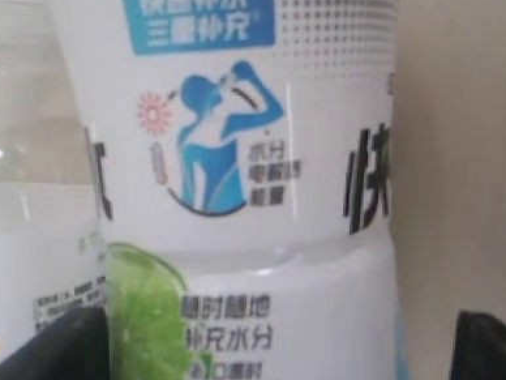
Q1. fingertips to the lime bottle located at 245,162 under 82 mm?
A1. yep

